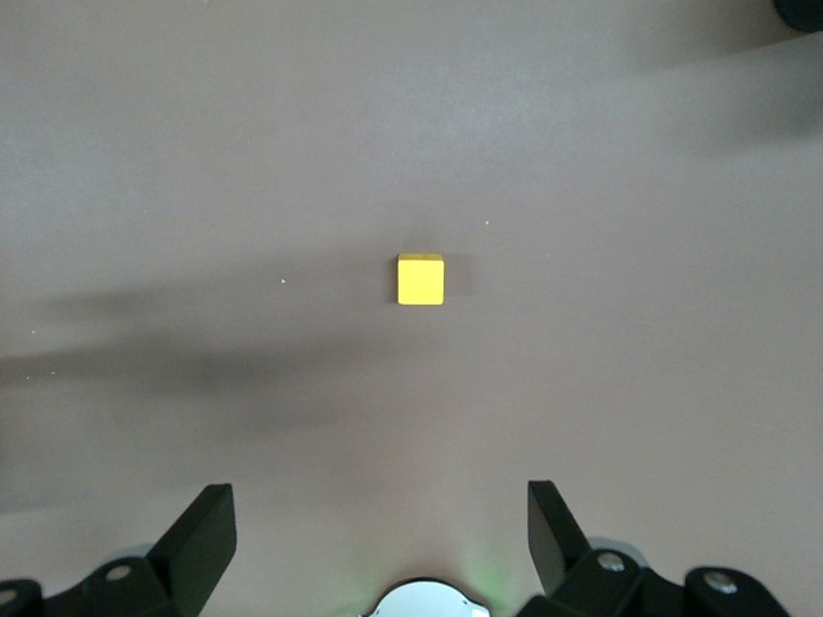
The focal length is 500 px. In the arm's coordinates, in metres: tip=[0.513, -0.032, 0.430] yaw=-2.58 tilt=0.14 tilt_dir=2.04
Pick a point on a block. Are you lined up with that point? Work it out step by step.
Block: pixel (421, 270)
Going straight down, the gripper lands at: (405, 276)
Error right in the image ≈ 0.017 m
Error up in the image ≈ 0.007 m
Image right, in the arm's axes = (cos(yaw), sin(yaw)) = (cos(-2.58), sin(-2.58)) = (-0.846, -0.533)
Image up, in the arm's axes = (-sin(yaw), cos(yaw)) = (0.533, -0.846)
Move = error right × image right + error up × image up = 0.017 × (-0.846, -0.533) + 0.007 × (0.533, -0.846) = (-0.011, -0.015) m
Goal = tip + move = (0.513, -0.032) + (-0.011, -0.015) = (0.502, -0.047) m
Length of the move = √((-0.011)² + (-0.015)²) = 0.019 m
Lined up (within 0.02 m)? 0.019 < 0.02, so yes
